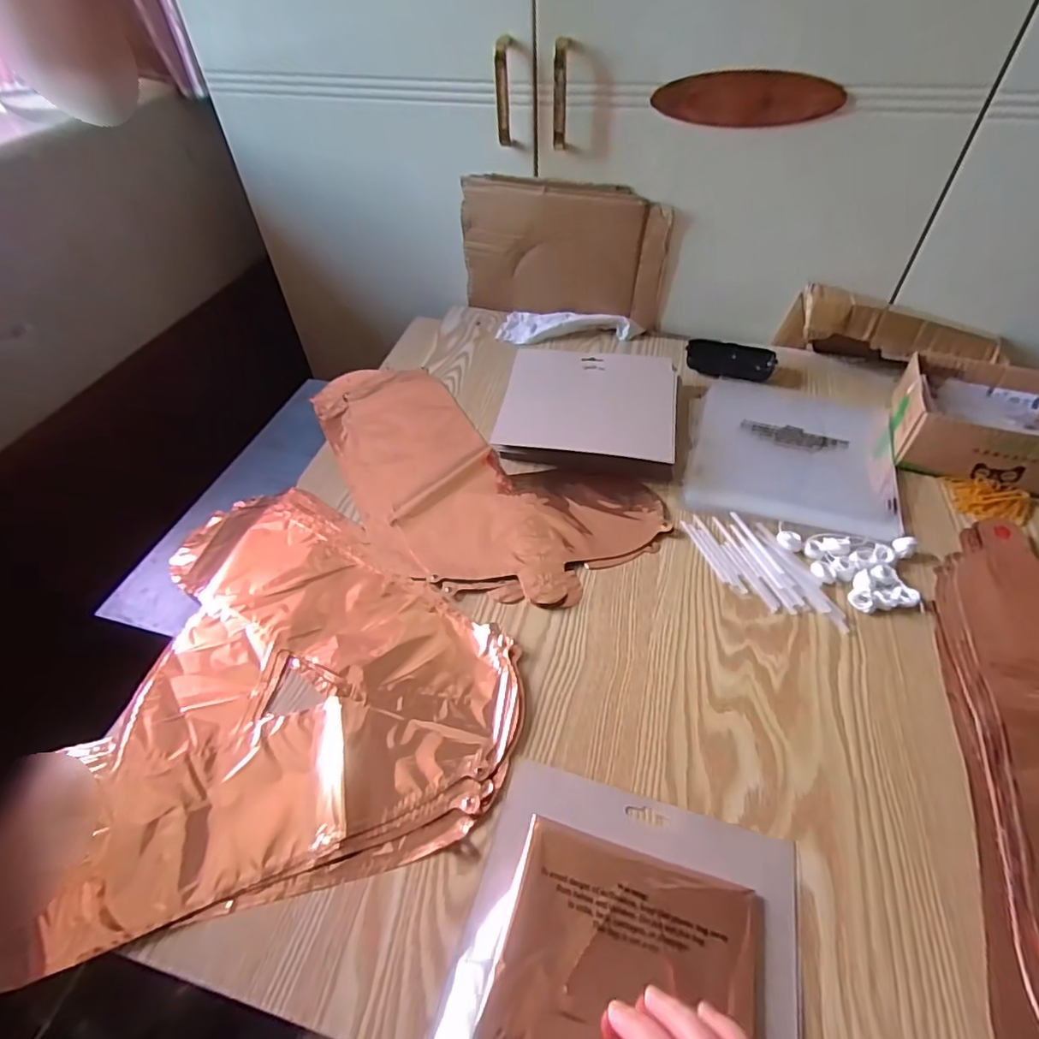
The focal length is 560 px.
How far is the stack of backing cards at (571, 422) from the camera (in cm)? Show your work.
Edges: (502, 399), (676, 422)
Actual size ≈ 20.5 cm
Apparent size = √((676 − 502)² + (422 − 399)²) = 176 px
Depth = focal length × actual size ÷ apparent size = 560 × 20.5 ÷ 176 = 65.2 cm
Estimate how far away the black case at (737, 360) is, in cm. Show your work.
Edges: (685, 354), (775, 368)
Actual size ≈ 11.8 cm
Apparent size = √((775 − 685)² + (368 − 354)²) = 91 px
Depth = focal length × actual size ÷ apparent size = 560 × 11.8 ÷ 91 = 72.6 cm
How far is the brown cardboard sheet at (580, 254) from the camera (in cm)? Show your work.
Edges: (463, 240), (668, 263)
Actual size ≈ 28.1 cm
Apparent size = √((668 − 463)² + (263 − 240)²) = 206 px
Depth = focal length × actual size ÷ apparent size = 560 × 28.1 ÷ 206 = 76.4 cm
